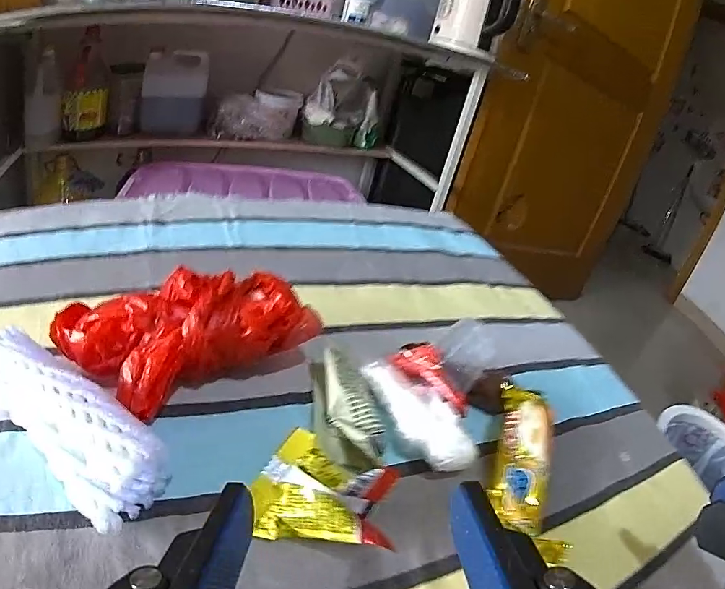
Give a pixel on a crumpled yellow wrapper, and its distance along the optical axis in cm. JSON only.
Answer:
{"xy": [306, 501], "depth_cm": 14.4}

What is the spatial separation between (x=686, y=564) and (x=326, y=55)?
4.273 ft

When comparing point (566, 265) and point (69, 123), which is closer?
point (69, 123)

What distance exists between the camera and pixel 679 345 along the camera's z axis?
173.7 cm

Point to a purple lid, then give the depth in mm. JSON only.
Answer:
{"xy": [241, 183], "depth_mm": 950}

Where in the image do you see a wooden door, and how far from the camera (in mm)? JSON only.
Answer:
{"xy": [573, 97], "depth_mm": 1100}

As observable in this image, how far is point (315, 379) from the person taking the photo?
0.225 metres

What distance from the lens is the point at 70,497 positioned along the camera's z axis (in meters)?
0.125

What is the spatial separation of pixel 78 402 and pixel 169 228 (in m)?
0.217

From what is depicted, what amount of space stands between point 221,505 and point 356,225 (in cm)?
33.3

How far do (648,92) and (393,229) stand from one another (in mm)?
1377

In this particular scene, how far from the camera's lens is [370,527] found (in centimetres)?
13.9

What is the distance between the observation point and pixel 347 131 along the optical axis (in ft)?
3.704

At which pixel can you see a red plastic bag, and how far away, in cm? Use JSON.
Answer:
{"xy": [183, 328], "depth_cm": 18.1}

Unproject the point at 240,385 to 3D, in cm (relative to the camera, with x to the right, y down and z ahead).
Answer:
(-6.1, 4.4, 21.1)

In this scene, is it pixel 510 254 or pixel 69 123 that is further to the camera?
pixel 510 254

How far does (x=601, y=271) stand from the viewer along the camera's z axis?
2162 mm

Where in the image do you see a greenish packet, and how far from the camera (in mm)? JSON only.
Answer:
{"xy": [346, 411], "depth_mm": 201}

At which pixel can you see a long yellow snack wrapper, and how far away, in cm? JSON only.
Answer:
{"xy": [523, 458], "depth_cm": 19.2}

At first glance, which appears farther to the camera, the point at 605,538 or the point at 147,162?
the point at 147,162

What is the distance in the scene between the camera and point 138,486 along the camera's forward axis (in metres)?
0.133

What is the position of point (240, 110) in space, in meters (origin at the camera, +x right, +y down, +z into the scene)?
(-0.289, -0.463, 1.001)

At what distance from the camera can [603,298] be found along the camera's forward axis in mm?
1844
